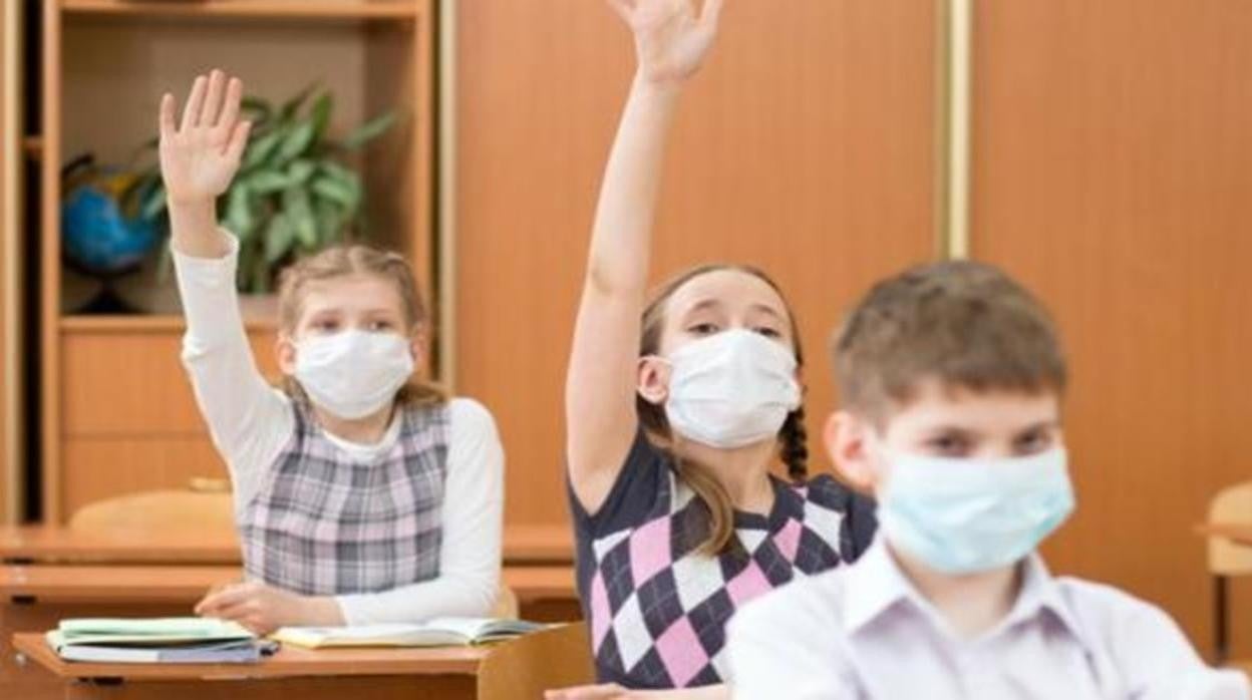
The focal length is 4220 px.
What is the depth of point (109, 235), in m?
9.664
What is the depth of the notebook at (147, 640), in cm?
479.7
